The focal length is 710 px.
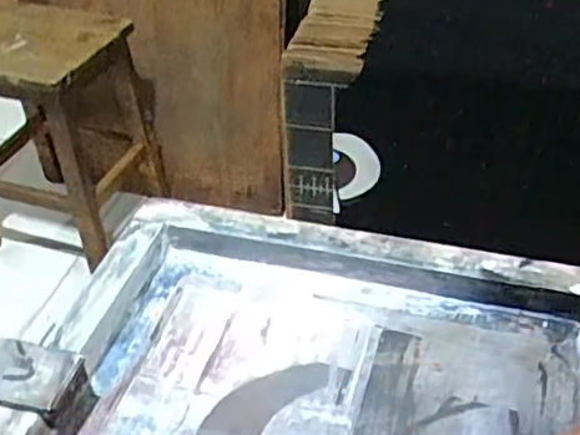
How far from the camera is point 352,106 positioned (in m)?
1.345

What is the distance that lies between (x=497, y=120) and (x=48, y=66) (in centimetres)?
88.2

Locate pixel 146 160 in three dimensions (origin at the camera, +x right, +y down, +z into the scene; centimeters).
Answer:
(-36.5, -14.7, 181.4)

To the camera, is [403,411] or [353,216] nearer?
[403,411]

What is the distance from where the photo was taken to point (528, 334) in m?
0.606

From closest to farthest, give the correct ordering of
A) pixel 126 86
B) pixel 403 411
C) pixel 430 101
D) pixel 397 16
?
1. pixel 403 411
2. pixel 430 101
3. pixel 397 16
4. pixel 126 86

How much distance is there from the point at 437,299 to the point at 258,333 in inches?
6.43

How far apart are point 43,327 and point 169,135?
550mm

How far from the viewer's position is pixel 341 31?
135.2 cm

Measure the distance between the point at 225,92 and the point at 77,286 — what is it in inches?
23.87

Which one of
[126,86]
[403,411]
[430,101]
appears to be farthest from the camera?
[126,86]

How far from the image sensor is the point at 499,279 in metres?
0.617

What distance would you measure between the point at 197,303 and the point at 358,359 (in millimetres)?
159

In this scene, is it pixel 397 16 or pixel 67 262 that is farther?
pixel 67 262

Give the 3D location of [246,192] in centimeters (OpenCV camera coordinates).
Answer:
(-11.6, -6.8, 190.3)

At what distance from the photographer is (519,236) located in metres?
1.435

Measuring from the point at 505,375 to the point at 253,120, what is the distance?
4.236 feet

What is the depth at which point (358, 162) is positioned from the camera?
56.14 inches

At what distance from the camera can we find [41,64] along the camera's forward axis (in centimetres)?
142.2

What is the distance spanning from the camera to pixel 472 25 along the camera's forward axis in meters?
1.368

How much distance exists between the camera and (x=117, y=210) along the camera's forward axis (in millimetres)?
2260

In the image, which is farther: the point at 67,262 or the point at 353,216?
the point at 67,262

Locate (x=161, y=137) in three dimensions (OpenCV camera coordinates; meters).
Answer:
(-0.323, -0.202, 1.790)
